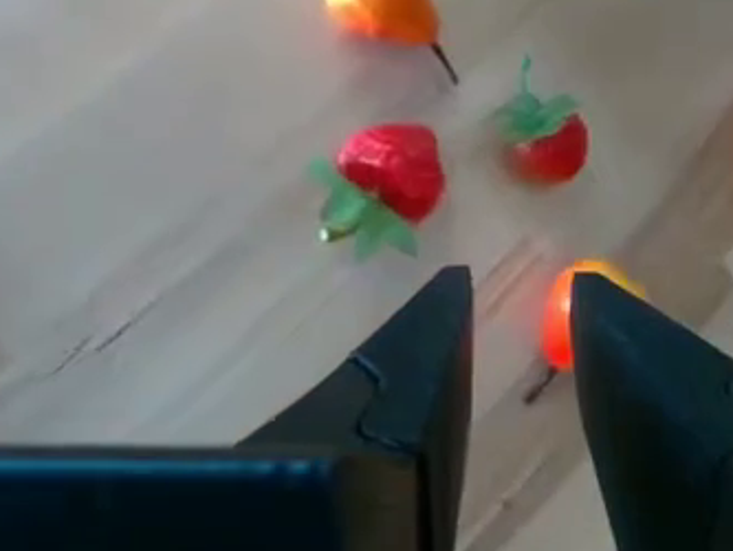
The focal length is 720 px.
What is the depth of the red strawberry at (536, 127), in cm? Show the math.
True span: about 3.2 cm
Edges: (509, 103), (579, 167)
Span in pixels = sqrt((579 - 509)^2 + (167 - 103)^2) = 95 px
Distance = focal length * true span / span in pixels = 720 * 3.2 / 95 = 24.3 cm
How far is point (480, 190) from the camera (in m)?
0.24
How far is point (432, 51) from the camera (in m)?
0.24
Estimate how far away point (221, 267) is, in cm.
21.6
